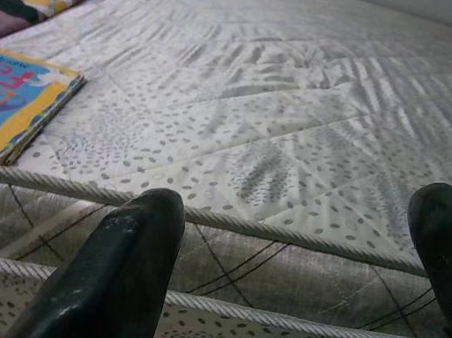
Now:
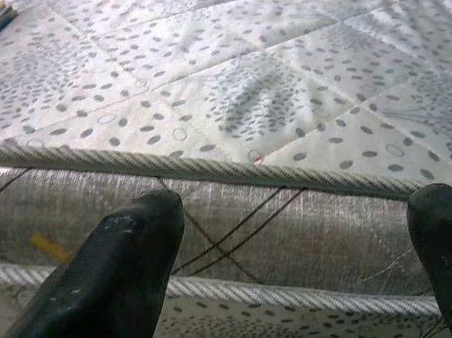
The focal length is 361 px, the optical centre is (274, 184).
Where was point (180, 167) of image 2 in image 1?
[209, 217]
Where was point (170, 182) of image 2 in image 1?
[202, 227]
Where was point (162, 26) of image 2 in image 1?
[196, 109]
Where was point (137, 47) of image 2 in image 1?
[178, 123]
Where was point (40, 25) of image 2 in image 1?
[105, 94]
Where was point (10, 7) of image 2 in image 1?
[83, 76]
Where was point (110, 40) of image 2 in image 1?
[158, 114]
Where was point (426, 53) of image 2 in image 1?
[383, 158]
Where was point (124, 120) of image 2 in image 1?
[171, 179]
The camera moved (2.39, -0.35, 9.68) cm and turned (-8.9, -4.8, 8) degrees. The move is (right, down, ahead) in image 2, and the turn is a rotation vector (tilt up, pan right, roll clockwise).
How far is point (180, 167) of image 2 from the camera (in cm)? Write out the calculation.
Same point in image 1: (209, 217)
Lens distortion: small
Corrected for the turn = (209, 217) rotated by (8.9, 4.8, -8) degrees = (241, 167)
Parallax in x = 241 - 180 = 61 px
Pixels from centre = 241 - 274 = -33 px
Depth = (focal length × move right - pixels from centre × move ahead) / parallax = (361 × 2.39 - (-33) × 9.68) / 61 = (862.79 - (-319.44)) / 61 = 1182.23 / 61 = 19.4 cm
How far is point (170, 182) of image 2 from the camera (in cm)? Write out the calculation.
Same point in image 1: (202, 227)
Lens distortion: small
Corrected for the turn = (202, 227) rotated by (8.9, 4.8, -8) degrees = (236, 178)
Parallax in x = 236 - 170 = 66 px
Pixels from centre = 236 - 274 = -38 px
Depth = (focal length × move right - pixels from centre × move ahead) / parallax = (361 × 2.39 - (-38) × 9.68) / 66 = (862.79 - (-367.84)) / 66 = 1230.63 / 66 = 18.6 cm
